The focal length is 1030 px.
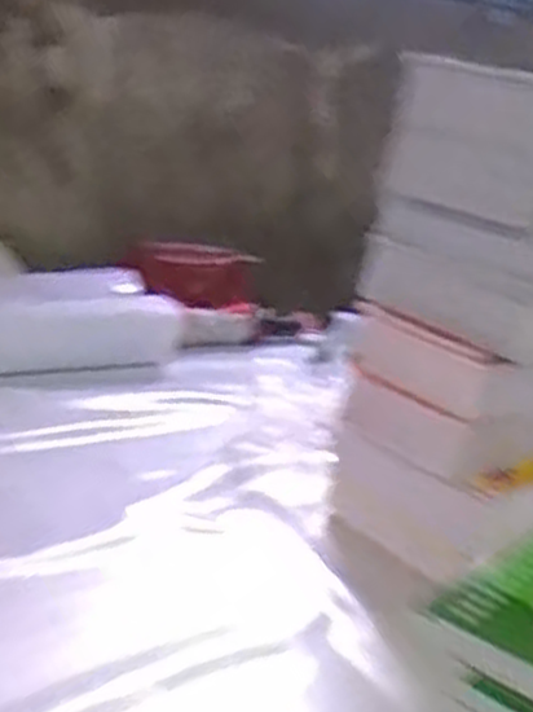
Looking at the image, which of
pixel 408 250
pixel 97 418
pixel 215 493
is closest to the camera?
pixel 408 250

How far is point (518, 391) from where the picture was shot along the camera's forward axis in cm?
91.7

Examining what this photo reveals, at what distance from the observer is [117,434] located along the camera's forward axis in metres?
1.151

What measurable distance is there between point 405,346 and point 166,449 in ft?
1.010

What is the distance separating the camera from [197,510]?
101.2cm

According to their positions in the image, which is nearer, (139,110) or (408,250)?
(408,250)

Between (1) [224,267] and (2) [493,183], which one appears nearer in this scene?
(2) [493,183]

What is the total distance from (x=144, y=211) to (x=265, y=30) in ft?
1.321

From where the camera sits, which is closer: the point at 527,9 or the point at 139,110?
the point at 139,110

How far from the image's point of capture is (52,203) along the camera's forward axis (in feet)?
5.878

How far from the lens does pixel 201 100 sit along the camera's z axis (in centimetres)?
185.5

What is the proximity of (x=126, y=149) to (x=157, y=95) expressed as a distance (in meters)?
0.113

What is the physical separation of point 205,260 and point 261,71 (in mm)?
476

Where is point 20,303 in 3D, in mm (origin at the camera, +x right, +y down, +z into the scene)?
(-317, -68, 1305)

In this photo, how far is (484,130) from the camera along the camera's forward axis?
0.853m

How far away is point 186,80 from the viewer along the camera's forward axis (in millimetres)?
1805

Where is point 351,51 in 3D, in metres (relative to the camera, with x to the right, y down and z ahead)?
(0.162, -0.587, 1.973)

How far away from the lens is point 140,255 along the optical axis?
1.567 meters

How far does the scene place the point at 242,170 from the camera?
2020mm

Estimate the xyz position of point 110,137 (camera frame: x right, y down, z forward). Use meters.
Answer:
(-0.274, -0.384, 1.781)

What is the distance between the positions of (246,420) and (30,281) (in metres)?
0.377

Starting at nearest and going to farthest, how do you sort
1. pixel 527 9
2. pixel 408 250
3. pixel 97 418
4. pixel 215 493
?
1. pixel 408 250
2. pixel 215 493
3. pixel 97 418
4. pixel 527 9

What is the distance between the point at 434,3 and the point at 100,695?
1600mm
